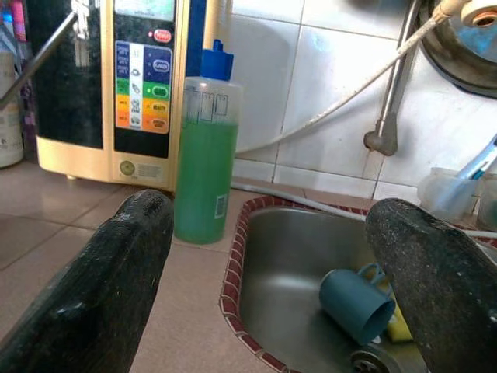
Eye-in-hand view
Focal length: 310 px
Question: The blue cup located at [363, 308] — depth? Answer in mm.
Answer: Around 430 mm.

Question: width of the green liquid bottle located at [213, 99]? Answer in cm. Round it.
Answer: My estimate is 6 cm.

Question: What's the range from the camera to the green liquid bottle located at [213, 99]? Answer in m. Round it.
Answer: The depth is 0.29 m.

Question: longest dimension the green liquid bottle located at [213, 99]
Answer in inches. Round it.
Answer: I make the green liquid bottle located at [213, 99] about 8 in.

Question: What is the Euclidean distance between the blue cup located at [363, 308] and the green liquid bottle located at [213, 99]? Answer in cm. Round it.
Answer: Estimated: 35 cm.

